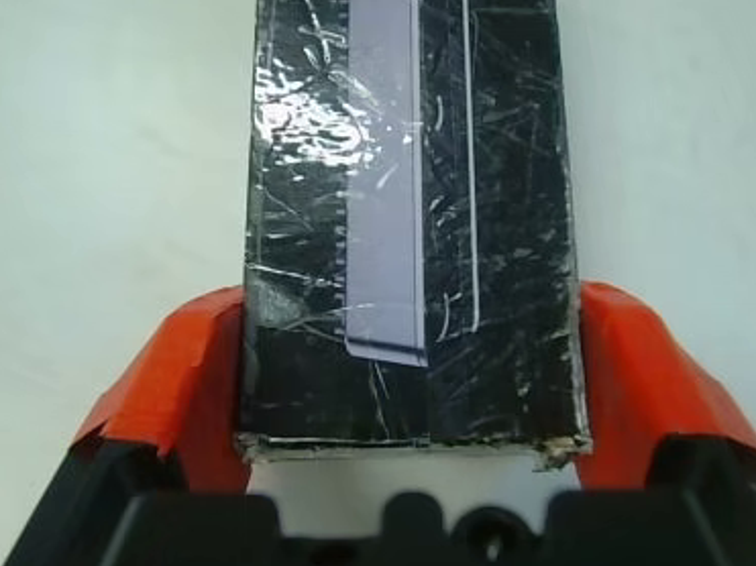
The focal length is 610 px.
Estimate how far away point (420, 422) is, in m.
0.101
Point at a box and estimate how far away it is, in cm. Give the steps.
Position in the image: (412, 271)
Endpoints: (251, 155), (564, 159)
Size in pixels = √((564 − 251)² + (159 − 155)²) = 313 px
Real size ≈ 5.6 cm
Distance = focal length × real size ÷ size in pixels = 610 × 5.6 ÷ 313 = 10.9 cm
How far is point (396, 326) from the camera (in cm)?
10.4
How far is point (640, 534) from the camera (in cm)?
5.6
